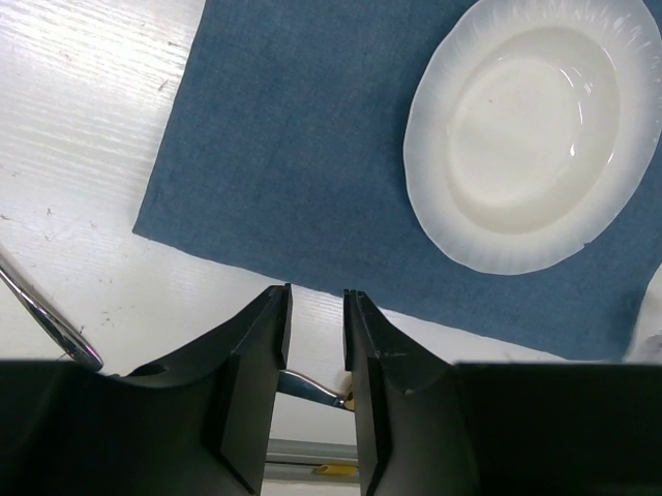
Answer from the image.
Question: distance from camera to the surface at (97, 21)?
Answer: 23.1 cm

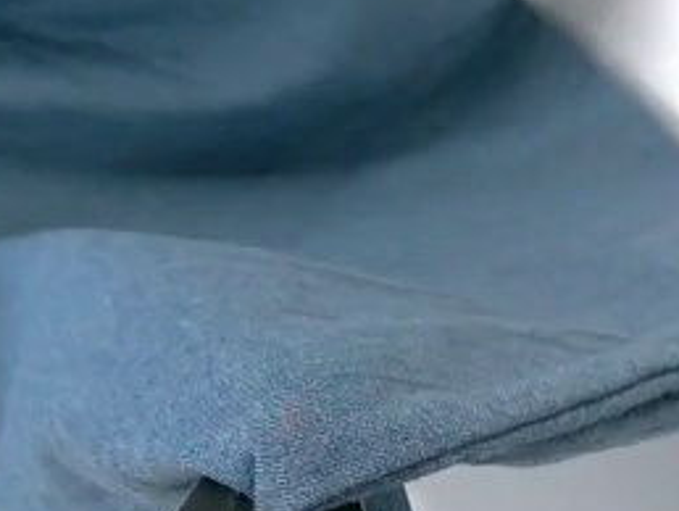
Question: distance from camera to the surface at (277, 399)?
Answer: 13.6 cm

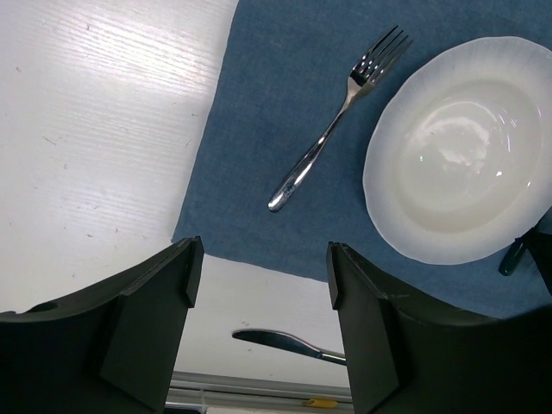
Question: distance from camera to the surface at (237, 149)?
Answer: 30.6 cm

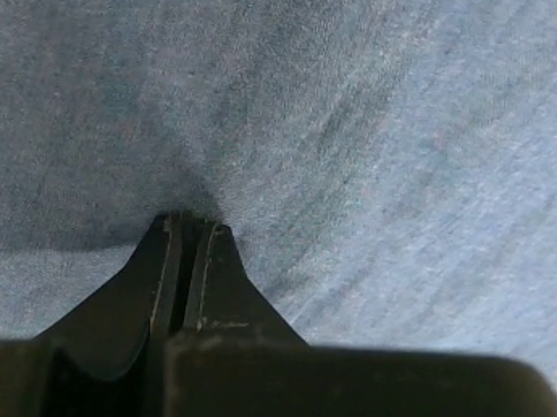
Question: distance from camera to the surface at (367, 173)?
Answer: 15.9 cm

